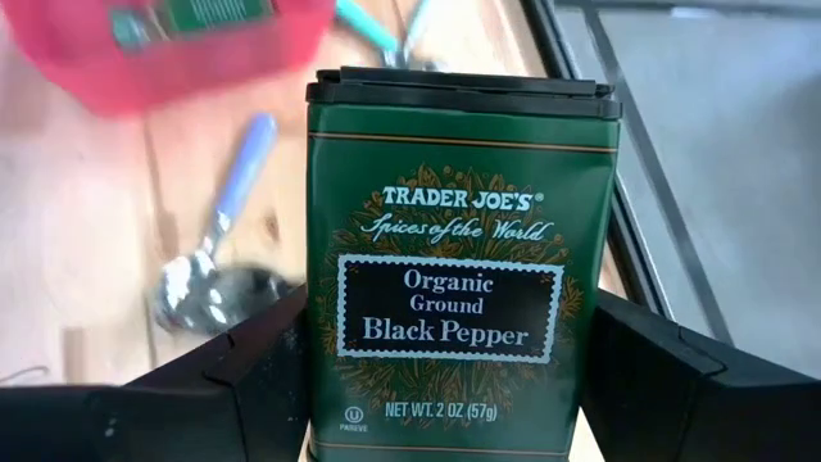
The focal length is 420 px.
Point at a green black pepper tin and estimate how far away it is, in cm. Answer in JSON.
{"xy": [463, 161], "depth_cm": 7.3}
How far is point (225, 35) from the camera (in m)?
0.26
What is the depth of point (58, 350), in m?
0.24
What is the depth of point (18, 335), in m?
0.24
